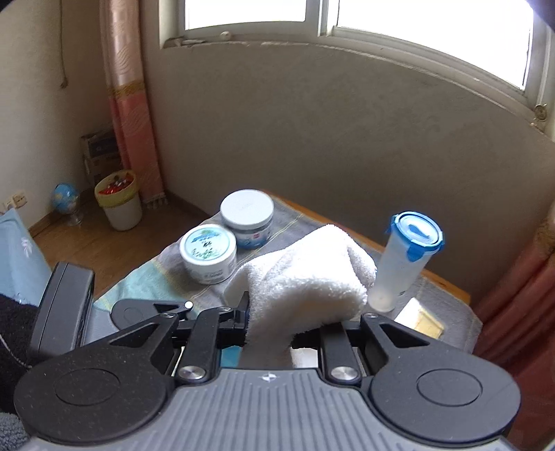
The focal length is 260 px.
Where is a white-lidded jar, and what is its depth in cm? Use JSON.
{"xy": [207, 248], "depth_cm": 42.9}
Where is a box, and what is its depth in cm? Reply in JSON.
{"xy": [101, 154], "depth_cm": 124.2}
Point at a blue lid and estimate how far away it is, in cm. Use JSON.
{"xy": [423, 235], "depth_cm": 29.8}
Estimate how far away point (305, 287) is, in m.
0.08
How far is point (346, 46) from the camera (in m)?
0.55
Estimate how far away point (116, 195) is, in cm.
114.5
